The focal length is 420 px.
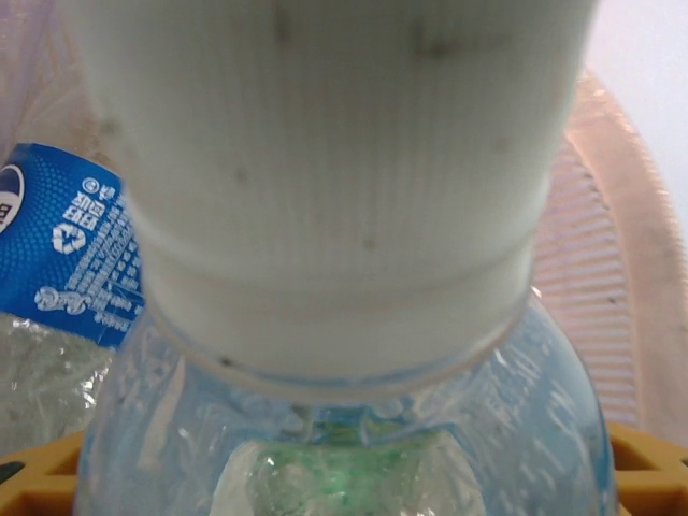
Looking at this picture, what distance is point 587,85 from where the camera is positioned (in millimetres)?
156

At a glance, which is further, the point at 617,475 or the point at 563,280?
the point at 563,280

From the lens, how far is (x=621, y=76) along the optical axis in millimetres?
418

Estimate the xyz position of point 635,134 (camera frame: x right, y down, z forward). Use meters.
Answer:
(0.114, -0.047, 0.161)

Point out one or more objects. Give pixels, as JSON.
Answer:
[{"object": "green bottle", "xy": [344, 473]}, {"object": "white cap", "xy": [334, 194]}, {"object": "blue label", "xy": [65, 248]}]

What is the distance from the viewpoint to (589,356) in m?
0.181

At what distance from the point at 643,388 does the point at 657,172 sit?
0.084 metres

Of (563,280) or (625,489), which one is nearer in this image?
(625,489)

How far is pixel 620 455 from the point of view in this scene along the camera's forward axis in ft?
0.220

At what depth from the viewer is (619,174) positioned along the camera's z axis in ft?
0.558

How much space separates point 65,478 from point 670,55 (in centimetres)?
53.7

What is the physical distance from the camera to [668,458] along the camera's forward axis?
0.063 metres

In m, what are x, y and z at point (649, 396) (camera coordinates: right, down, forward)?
(0.118, 0.052, 0.159)

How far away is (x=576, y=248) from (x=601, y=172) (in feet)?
0.115

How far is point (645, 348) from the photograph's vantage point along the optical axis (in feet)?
0.536

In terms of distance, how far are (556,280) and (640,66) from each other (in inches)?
13.71

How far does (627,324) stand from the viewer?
170 mm
